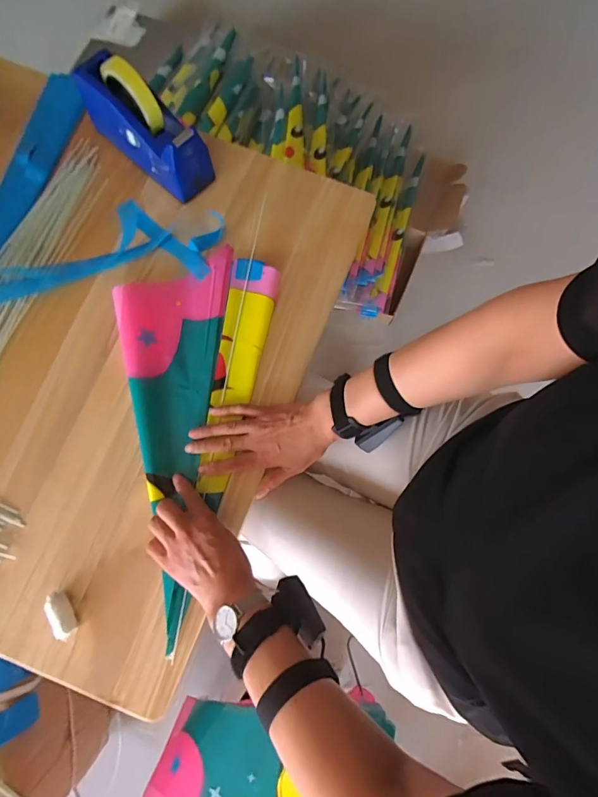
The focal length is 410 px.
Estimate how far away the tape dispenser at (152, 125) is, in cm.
59.5
